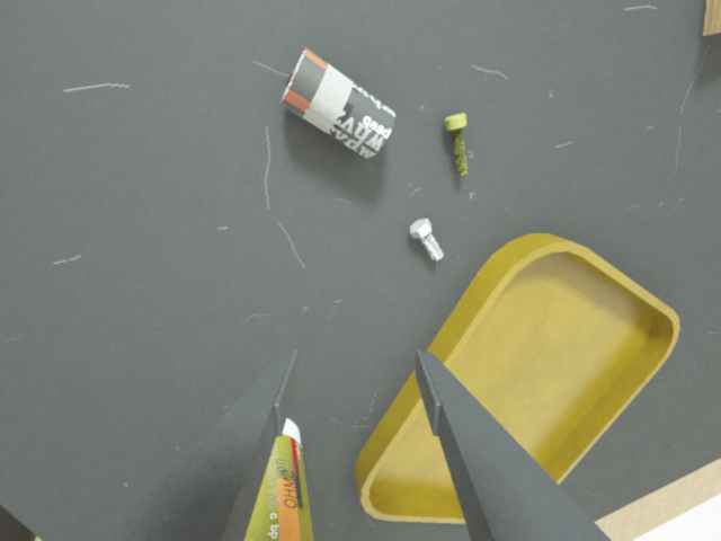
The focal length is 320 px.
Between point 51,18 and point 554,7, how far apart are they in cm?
24.3

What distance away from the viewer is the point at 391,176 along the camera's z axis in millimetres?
190

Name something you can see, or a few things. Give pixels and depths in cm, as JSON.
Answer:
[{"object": "tray", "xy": [523, 371], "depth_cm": 29.2}, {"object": "battery", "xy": [337, 105], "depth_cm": 14.4}, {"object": "bolt", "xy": [457, 140], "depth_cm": 18.5}]

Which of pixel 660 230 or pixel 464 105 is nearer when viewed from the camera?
pixel 464 105

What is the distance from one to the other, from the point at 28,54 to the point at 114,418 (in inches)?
7.69

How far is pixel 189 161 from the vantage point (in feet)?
0.52

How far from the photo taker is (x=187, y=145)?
0.511 feet

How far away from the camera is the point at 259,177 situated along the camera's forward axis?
0.17 metres

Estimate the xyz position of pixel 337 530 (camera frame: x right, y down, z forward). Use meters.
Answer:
(-0.023, 0.254, 0.312)

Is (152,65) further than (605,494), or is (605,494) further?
(605,494)

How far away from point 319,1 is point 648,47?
0.699 ft

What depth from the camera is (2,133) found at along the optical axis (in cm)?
13.6

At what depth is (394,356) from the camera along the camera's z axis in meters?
0.25

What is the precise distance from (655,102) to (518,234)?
0.13m

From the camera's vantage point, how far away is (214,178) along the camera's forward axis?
0.17 meters

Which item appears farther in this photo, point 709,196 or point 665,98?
point 709,196

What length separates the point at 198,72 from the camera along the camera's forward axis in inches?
5.76

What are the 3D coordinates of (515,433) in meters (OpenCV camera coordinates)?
(0.160, 0.168, 0.328)
